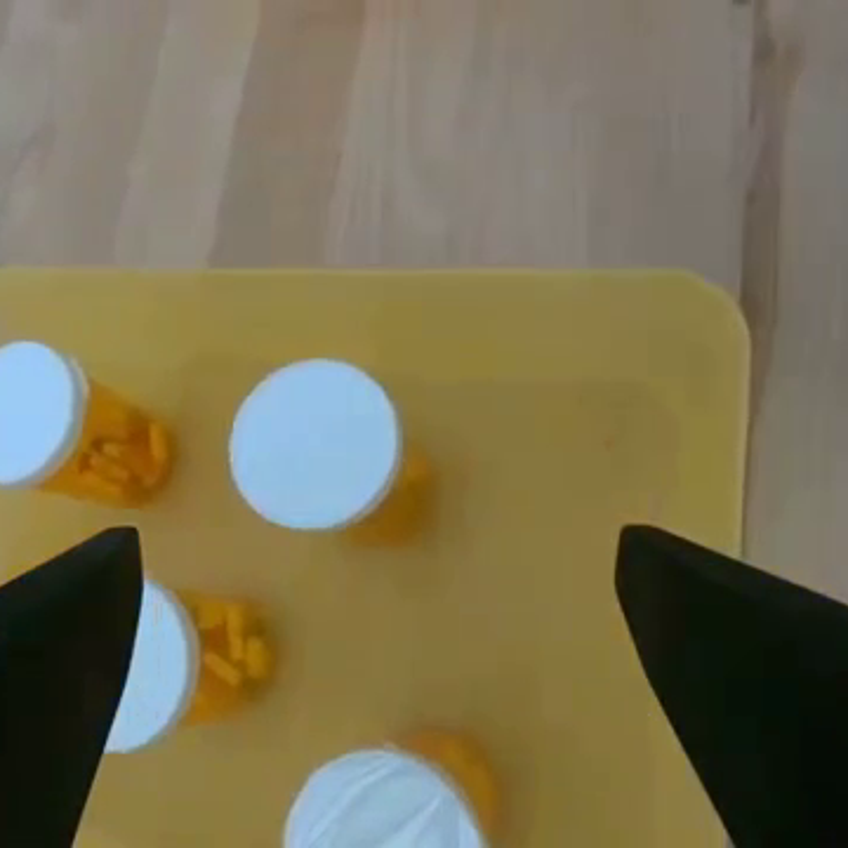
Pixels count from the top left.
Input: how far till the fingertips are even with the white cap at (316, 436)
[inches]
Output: 3.3
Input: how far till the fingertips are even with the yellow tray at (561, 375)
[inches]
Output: 5.4
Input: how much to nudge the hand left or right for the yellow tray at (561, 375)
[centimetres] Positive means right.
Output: 6.8
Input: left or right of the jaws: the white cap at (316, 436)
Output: left
